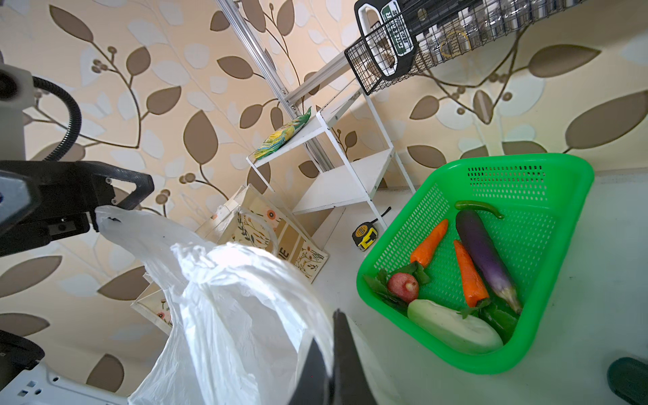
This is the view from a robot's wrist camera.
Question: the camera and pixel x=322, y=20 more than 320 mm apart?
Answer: Yes

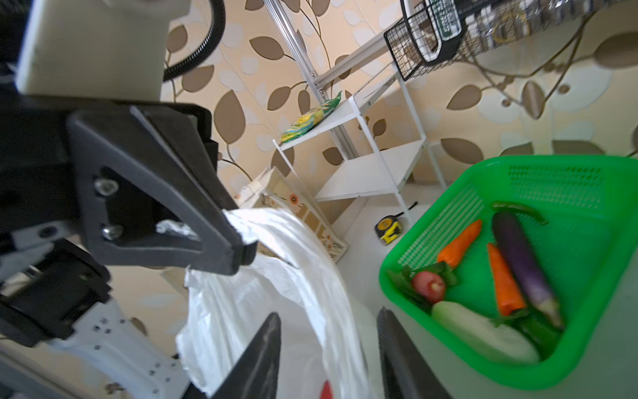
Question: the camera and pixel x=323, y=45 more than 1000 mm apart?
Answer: No

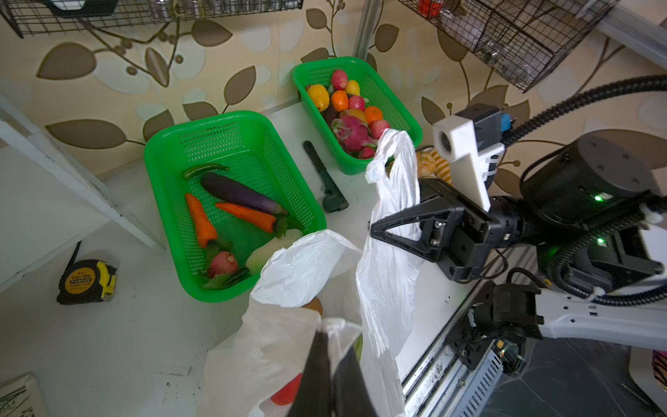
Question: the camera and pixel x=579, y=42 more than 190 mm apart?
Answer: Yes

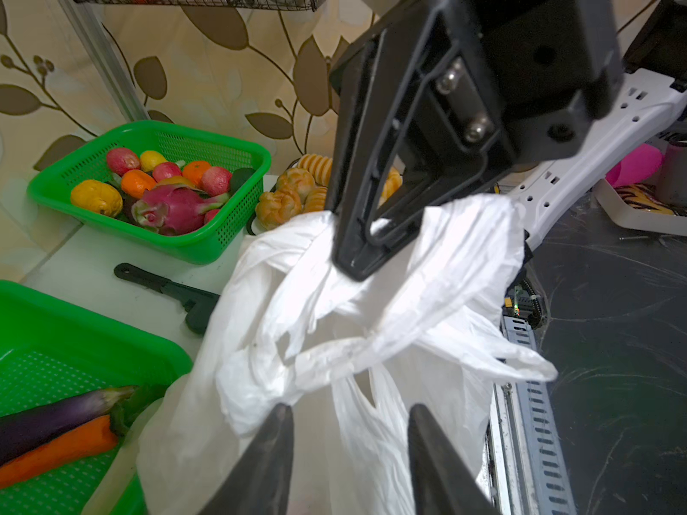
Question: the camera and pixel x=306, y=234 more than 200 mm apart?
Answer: No

